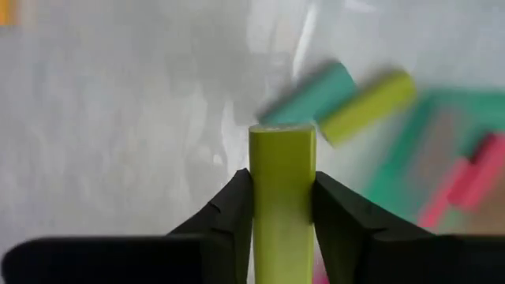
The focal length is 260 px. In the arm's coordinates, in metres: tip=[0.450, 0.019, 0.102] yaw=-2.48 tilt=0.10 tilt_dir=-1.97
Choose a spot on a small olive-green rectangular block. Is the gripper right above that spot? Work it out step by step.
Small olive-green rectangular block: pixel (282, 196)
Where the gripper would land: (275, 186)
Error right in the image ≈ 0.000 m
Error up in the image ≈ 0.003 m
Image right, in the arm's axes = (cos(yaw), sin(yaw)) = (cos(-2.48), sin(-2.48)) = (-0.789, -0.614)
Image up, in the arm's axes = (-sin(yaw), cos(yaw)) = (0.614, -0.789)
Move = error right × image right + error up × image up = 0.000 × (-0.789, -0.614) + 0.003 × (0.614, -0.789) = (0.002, -0.002) m
Target = tip + move = (0.450, 0.019) + (0.002, -0.002) = (0.452, 0.017) m
Distance to move = √(0.002² + (-0.002)²) = 0.003 m
Lined up (within 0.02 m)? 0.003 < 0.02, so yes
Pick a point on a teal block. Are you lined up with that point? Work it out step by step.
Teal block: pixel (311, 93)
Where the gripper would land: (275, 186)
Error right in the image ≈ 0.044 m
Error up in the image ≈ 0.027 m
Image right, in the arm's axes = (cos(yaw), sin(yaw)) = (cos(-2.48), sin(-2.48)) = (-0.789, -0.614)
Image up, in the arm's axes = (-sin(yaw), cos(yaw)) = (0.614, -0.789)
Move = error right × image right + error up × image up = 0.044 × (-0.789, -0.614) + 0.027 × (0.614, -0.789) = (-0.018, -0.048) m
Target = tip + move = (0.450, 0.019) + (-0.018, -0.048) = (0.432, -0.029) m
Distance to move = √((-0.018)² + (-0.048)²) = 0.051 m
Lined up (within 0.02 m)? 0.051 ≥ 0.02, so no
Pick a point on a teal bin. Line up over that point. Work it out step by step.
Teal bin: pixel (450, 142)
Where the gripper would land: (275, 186)
Error right in the image ≈ 0.181 m
Error up in the image ≈ -0.020 m (measured parallel to the ground, though from here the point appears above the landing spot)
Image right, in the arm's axes = (cos(yaw), sin(yaw)) = (cos(-2.48), sin(-2.48)) = (-0.789, -0.614)
Image up, in the arm's axes = (-sin(yaw), cos(yaw)) = (0.614, -0.789)
Move = error right × image right + error up × image up = 0.181 × (-0.789, -0.614) + (-0.020) × (0.614, -0.789) = (-0.155, -0.095) m
Target = tip + move = (0.450, 0.019) + (-0.155, -0.095) = (0.295, -0.076) m
Distance to move = √((-0.155)² + (-0.095)²) = 0.182 m
Lined up to begin with (within 0.02 m)? 0.182 ≥ 0.02, so no
